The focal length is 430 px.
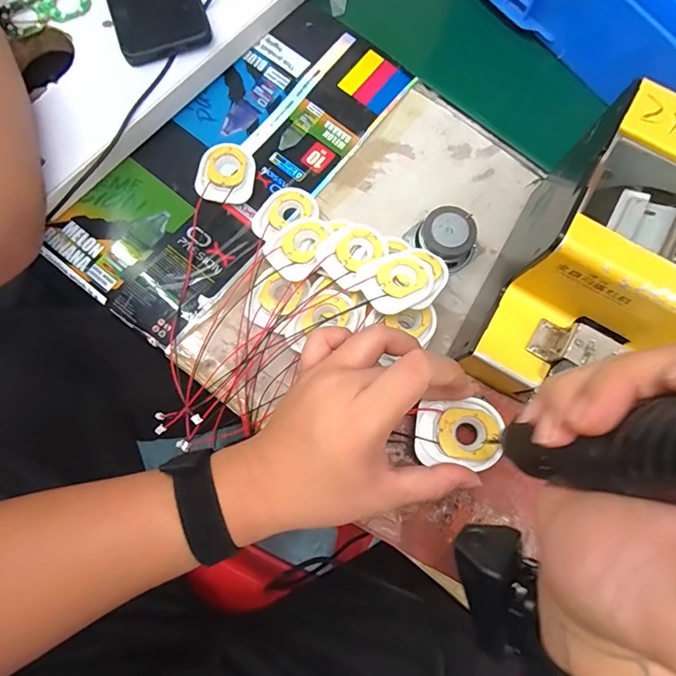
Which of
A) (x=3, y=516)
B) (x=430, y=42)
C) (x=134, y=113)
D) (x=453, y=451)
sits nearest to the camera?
(x=3, y=516)

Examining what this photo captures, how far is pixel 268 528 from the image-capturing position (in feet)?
0.823

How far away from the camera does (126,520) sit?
23.8 centimetres

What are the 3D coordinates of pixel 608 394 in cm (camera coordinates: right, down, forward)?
(9.5, 2.0, 15.2)

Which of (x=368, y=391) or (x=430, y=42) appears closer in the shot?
(x=368, y=391)

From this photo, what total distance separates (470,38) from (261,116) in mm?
300

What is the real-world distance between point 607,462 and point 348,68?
41.4cm

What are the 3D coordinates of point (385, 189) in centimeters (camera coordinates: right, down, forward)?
(4.4, -13.8, 40.2)

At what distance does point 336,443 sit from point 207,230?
238mm

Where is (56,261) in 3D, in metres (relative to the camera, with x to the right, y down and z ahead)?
(-0.239, -0.065, 0.369)

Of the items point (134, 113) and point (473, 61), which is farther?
point (473, 61)

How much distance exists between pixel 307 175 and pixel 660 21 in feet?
1.002

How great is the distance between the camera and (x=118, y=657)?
1.114 ft

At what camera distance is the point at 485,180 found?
0.403 meters

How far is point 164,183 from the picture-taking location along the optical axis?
38.5 centimetres

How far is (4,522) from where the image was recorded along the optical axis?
22.3 centimetres

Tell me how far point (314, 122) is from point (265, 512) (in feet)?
1.131

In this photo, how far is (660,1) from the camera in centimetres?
33.5

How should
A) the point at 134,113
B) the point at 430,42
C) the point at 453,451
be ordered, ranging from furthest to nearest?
the point at 430,42, the point at 134,113, the point at 453,451

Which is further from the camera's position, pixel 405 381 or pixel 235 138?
pixel 235 138

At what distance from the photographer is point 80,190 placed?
371 millimetres

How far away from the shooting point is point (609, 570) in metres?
0.133

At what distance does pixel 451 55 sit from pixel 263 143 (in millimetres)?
302
